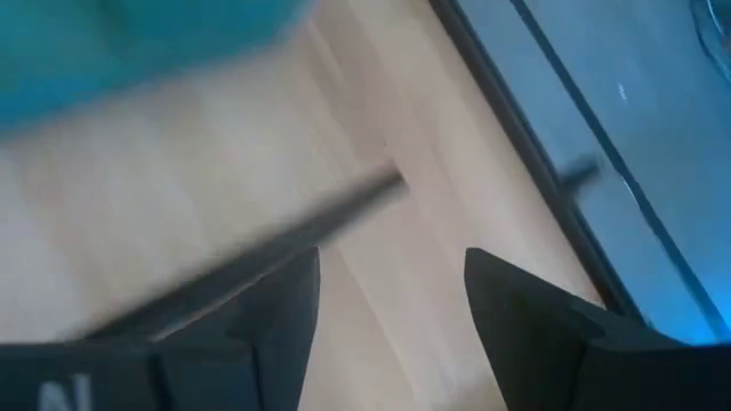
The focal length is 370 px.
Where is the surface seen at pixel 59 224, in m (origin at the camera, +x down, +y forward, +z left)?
(0.016, 0.292, 0.243)

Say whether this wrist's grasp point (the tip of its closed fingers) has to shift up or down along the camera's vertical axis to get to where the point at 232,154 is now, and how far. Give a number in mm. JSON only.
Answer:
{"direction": "up", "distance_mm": 65}

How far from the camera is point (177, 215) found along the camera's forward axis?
1.039 feet

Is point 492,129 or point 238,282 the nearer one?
point 238,282

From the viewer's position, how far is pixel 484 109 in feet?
1.404

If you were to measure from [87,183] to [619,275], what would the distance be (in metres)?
0.539

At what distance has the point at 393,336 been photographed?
342 millimetres

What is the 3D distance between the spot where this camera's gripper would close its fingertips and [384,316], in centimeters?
25.0

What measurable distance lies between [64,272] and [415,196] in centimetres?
30.7

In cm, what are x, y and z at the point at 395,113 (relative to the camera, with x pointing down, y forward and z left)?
(-9.7, 39.7, -3.4)

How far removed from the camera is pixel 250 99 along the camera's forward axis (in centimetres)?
35.9

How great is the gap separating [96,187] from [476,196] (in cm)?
35.7

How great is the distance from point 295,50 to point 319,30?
38 millimetres

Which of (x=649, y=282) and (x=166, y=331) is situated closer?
(x=166, y=331)

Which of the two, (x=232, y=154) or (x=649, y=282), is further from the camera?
(x=649, y=282)

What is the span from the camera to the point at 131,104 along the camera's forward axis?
328mm

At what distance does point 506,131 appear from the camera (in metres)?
0.424

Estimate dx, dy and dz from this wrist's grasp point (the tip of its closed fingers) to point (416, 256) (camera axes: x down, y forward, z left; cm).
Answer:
(3.3, 25.7, -4.1)

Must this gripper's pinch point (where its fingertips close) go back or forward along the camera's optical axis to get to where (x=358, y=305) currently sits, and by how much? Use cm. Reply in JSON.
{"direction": "forward", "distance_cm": 23.1}

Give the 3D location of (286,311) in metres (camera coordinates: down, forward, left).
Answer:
(0.021, 0.073, 0.015)

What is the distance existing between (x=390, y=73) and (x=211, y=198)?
0.228 metres

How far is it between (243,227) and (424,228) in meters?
0.174

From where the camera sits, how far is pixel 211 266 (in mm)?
315

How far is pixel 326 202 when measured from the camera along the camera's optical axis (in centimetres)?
35.4

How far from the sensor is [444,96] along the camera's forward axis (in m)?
0.419
